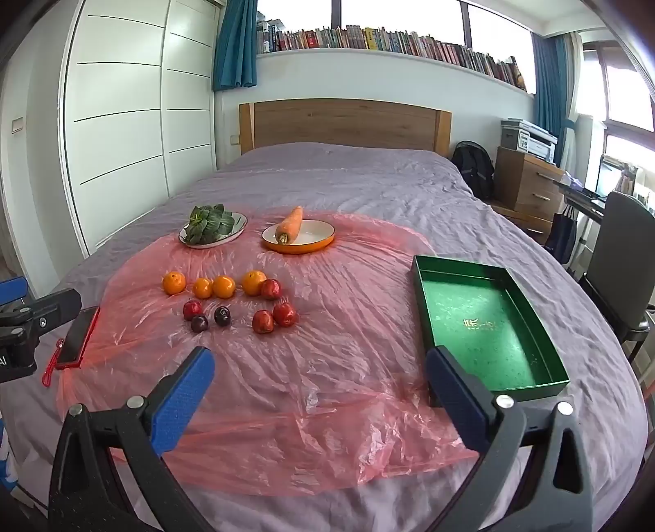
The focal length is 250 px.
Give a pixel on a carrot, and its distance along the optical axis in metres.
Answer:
(290, 225), 0.554 metres

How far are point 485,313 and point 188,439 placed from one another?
46.7cm

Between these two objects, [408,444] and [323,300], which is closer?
[408,444]

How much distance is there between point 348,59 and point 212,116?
114.8 centimetres

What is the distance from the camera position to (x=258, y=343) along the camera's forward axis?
1.044 feet

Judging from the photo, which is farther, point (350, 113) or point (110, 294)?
point (350, 113)

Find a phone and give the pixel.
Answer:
(77, 338)

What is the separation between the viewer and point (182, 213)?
0.74 m

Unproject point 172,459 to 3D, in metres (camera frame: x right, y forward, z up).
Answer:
(-0.148, 0.172, -0.187)

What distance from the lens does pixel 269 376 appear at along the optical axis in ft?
0.90

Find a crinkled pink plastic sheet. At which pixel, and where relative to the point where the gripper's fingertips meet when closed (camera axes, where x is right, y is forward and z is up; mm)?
[327, 368], offset (8, 153, -73)

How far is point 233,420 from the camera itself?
22.3 cm

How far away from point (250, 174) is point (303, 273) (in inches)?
38.20

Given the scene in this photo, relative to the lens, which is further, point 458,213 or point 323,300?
point 458,213

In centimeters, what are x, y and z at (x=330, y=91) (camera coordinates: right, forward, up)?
(8.1, 146.9, 131.6)

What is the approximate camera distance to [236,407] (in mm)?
238

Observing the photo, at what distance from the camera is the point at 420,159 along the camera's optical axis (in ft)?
4.35

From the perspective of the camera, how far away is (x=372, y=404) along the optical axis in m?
0.23

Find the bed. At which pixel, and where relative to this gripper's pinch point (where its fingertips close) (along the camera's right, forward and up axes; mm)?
(368, 179), offset (224, 961, 474)

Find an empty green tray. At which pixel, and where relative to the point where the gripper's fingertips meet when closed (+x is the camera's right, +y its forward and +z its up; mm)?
(434, 294), offset (199, 282, 2)

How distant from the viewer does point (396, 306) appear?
0.38 metres

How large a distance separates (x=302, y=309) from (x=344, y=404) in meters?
0.16
